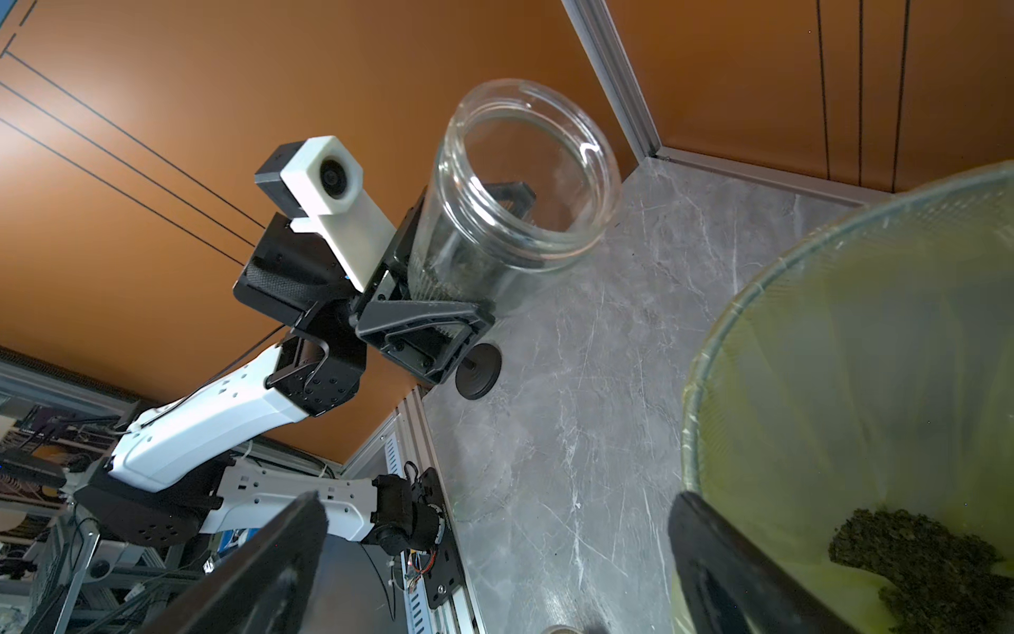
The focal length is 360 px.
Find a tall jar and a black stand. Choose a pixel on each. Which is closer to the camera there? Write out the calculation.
Tall jar: at (505, 254), depth ≈ 14.1 cm
Black stand: at (477, 375), depth ≈ 72.2 cm
Compare the depths: 14.1 < 72.2
Closer to the camera: tall jar
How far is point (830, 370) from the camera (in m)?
0.23
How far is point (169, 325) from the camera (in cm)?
60.2
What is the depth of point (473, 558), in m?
0.54
